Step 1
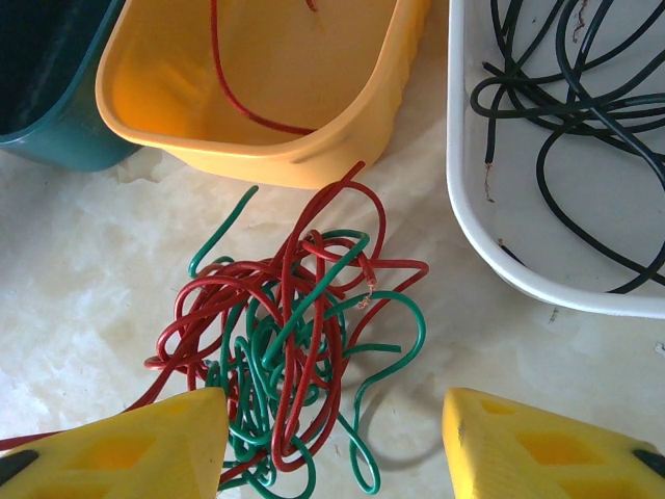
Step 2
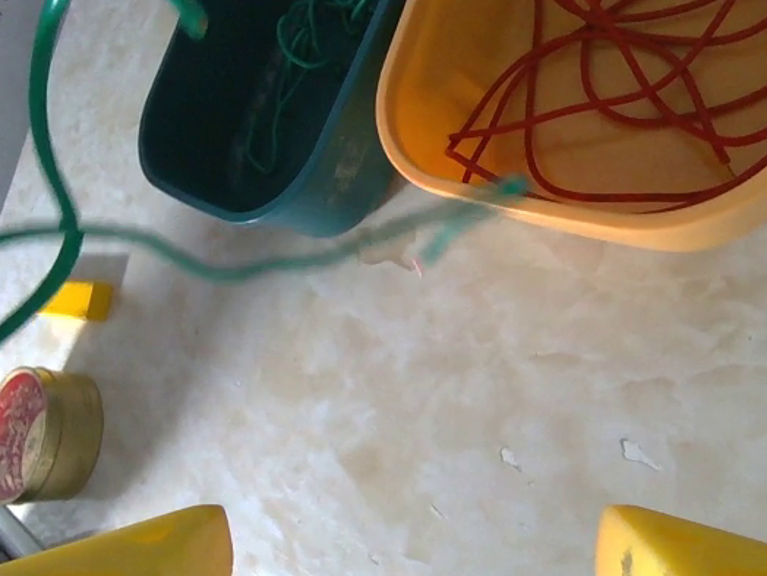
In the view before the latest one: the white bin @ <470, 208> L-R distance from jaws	1.8 inches to the right
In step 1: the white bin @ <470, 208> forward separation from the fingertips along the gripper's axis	2.4 inches
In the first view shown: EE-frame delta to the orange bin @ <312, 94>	0.5 inches to the left / 2.0 inches up / 7.8 inches forward
